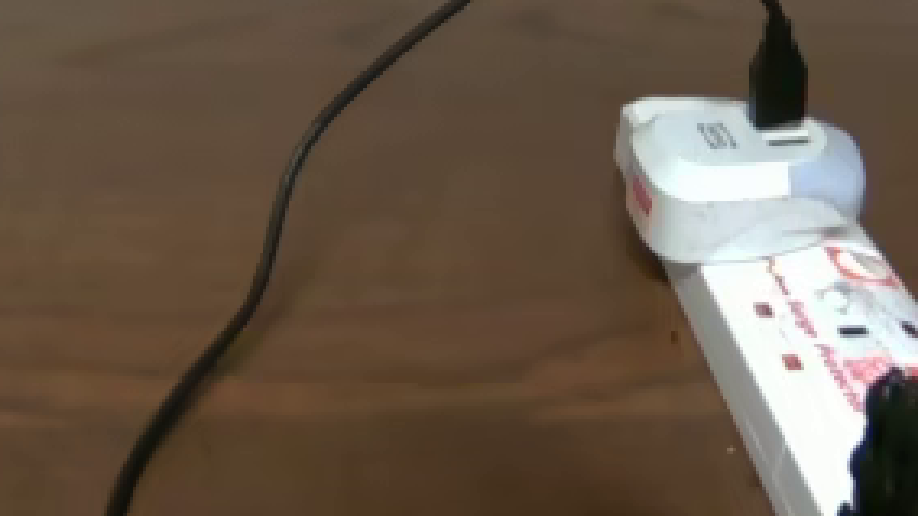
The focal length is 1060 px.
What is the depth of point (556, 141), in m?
0.447
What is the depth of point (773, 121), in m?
0.335
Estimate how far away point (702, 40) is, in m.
0.518
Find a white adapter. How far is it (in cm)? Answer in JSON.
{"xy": [744, 196], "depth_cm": 32.0}
